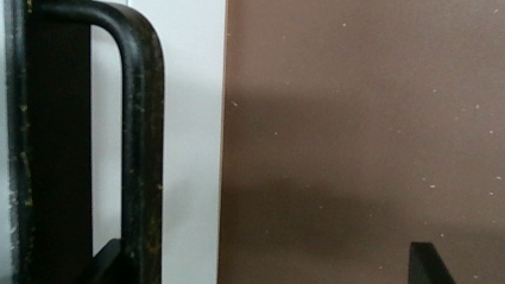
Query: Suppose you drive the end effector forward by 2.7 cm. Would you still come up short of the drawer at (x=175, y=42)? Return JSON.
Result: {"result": true}
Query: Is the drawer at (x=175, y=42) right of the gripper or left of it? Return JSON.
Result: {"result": "left"}
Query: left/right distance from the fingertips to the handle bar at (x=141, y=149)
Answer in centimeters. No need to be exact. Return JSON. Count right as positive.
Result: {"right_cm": -3}
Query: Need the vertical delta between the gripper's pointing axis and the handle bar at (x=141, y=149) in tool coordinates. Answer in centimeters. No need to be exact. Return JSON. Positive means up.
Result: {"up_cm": 5}
